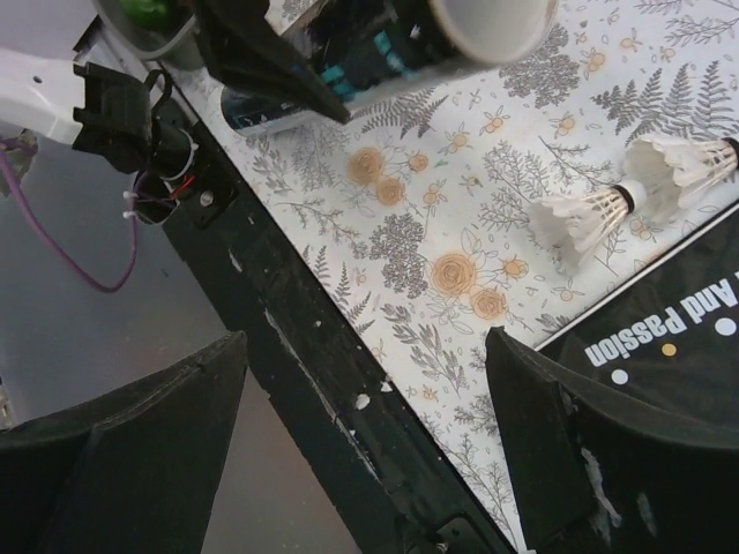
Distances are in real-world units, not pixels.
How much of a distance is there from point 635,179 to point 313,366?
333mm

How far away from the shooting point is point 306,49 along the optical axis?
0.26 meters

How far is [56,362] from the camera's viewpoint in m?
0.63

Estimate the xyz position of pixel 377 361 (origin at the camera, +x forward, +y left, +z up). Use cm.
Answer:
(44.0, -0.7, -7.7)

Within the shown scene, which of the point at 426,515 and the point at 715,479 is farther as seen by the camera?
the point at 426,515

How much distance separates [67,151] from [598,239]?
73.3 cm

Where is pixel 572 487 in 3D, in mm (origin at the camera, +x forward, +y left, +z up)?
(85, -38, -39)

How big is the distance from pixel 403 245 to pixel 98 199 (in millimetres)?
465

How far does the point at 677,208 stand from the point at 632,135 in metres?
0.09

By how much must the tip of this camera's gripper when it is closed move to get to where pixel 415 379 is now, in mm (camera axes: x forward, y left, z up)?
(269, -43, -70)

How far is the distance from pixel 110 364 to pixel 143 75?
39.9cm

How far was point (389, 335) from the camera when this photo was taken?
43.4 centimetres

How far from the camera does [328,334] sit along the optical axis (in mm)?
463

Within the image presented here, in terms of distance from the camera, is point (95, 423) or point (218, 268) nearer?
point (95, 423)

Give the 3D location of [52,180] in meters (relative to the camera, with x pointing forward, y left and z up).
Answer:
(0.685, 0.484, 0.155)

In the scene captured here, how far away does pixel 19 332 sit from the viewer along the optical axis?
67.5cm

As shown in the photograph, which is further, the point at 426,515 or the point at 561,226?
the point at 426,515

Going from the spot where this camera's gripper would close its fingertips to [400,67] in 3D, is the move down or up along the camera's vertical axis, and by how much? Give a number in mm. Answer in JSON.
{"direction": "up", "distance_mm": 114}

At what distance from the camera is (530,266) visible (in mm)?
390

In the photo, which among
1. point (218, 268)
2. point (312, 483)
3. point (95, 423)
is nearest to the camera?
point (95, 423)

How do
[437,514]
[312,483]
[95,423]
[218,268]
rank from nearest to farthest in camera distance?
[95,423] < [437,514] < [312,483] < [218,268]

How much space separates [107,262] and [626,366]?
618 millimetres

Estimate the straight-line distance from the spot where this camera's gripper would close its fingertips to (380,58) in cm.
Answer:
13.3

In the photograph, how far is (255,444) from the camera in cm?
48.1

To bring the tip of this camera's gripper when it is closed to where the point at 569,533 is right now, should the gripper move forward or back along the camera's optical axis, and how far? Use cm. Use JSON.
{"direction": "back", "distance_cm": 6.3}

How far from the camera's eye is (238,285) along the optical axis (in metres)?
0.52

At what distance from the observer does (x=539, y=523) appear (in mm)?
101
